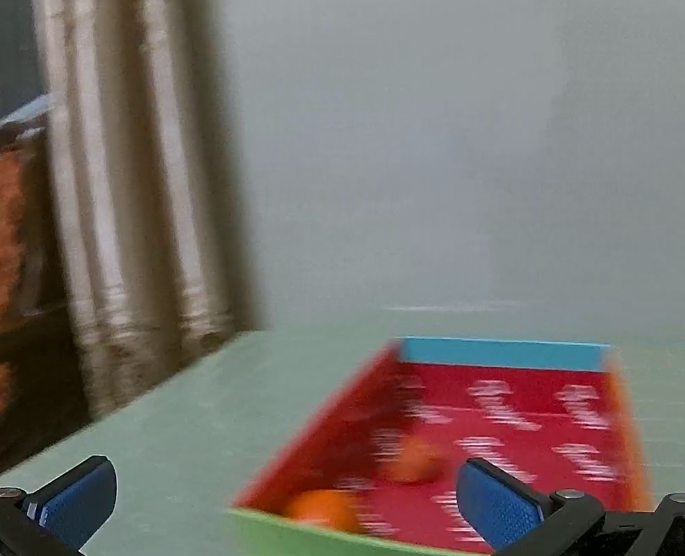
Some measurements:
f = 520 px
Which has the larger distance to the camera, the surface at (513,327) or the surface at (449,432)?
the surface at (513,327)

How far off is the surface at (109,147) from the surface at (268,511)?
548 mm

What's farther from the viewpoint: the surface at (109,147) or the surface at (253,241)?
the surface at (253,241)

